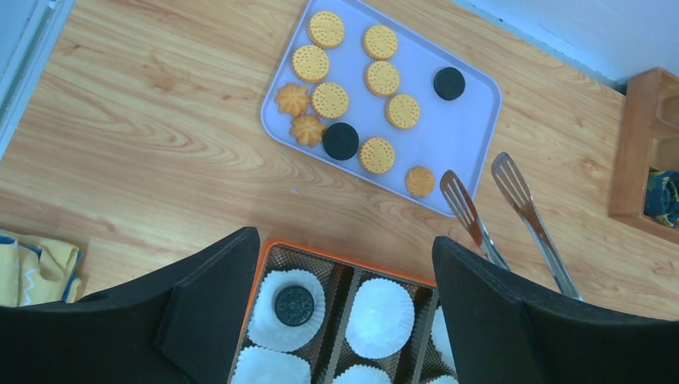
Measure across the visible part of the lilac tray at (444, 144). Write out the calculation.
Real size ≈ 31.2 cm
Edge pixels: (283, 55), (488, 147)
Size in the image = √((488 − 283)² + (147 − 55)²) = 225 px
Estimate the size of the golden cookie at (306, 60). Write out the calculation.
Real size ≈ 4.7 cm
Edge pixels: (296, 50), (323, 77)
Size in the image = √((323 − 296)² + (77 − 50)²) = 38 px
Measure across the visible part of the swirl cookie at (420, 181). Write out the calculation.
Real size ≈ 4.0 cm
Edge pixels: (420, 166), (420, 196)
Size in the image = 196 − 166 = 30 px
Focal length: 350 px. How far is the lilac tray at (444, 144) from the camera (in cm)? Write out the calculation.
Depth = focal length × real size ÷ size in the image = 350 × 31.2 ÷ 225 = 48.5 cm
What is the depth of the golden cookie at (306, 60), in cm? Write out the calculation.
Depth = focal length × real size ÷ size in the image = 350 × 4.7 ÷ 38 = 43.3 cm
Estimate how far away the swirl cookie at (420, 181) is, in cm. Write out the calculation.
Depth = focal length × real size ÷ size in the image = 350 × 4.0 ÷ 30 = 46.7 cm
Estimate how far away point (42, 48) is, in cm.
36.0
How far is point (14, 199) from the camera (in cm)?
34.0
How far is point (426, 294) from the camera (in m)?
0.426
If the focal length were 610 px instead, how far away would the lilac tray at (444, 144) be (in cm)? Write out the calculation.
Depth = focal length × real size ÷ size in the image = 610 × 31.2 ÷ 225 = 84.6 cm
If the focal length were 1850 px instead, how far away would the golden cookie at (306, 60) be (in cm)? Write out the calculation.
Depth = focal length × real size ÷ size in the image = 1850 × 4.7 ÷ 38 = 228.8 cm
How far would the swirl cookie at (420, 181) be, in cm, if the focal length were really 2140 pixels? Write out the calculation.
Depth = focal length × real size ÷ size in the image = 2140 × 4.0 ÷ 30 = 285.3 cm
